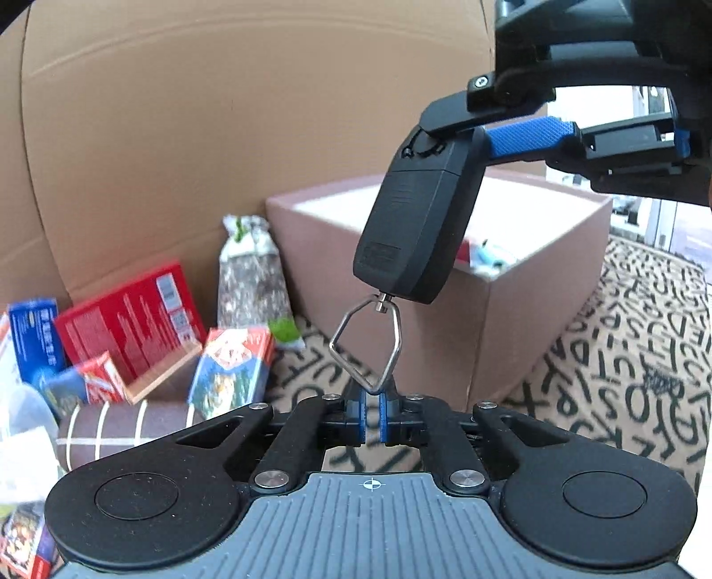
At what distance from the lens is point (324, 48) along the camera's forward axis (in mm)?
289

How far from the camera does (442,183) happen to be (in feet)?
0.41

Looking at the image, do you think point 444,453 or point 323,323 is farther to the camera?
point 323,323

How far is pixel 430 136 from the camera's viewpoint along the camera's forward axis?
0.427 ft

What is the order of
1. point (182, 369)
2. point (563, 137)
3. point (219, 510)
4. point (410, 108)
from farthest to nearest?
point (410, 108) → point (182, 369) → point (563, 137) → point (219, 510)

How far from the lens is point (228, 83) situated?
0.25 metres

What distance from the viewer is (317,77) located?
0.30 meters

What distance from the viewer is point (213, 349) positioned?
257 millimetres

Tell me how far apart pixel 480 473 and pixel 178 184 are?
32.2 cm

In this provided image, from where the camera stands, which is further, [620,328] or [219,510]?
[620,328]

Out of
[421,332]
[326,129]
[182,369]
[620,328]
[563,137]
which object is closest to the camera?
[563,137]

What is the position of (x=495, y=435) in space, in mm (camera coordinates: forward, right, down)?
(78, 33, 35)

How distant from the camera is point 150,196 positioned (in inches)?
9.78

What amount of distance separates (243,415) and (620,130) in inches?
6.80

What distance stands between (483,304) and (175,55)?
331mm

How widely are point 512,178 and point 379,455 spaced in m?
0.38

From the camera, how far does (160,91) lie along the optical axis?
212 millimetres

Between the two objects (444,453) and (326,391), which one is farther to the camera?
(326,391)

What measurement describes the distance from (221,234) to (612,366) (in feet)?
1.29

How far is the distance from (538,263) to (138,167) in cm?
32.9

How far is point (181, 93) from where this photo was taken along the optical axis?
0.23m

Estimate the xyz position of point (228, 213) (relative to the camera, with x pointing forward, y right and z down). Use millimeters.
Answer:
(306, -143, -90)

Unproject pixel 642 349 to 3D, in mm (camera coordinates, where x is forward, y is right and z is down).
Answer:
(241, 265, 45)
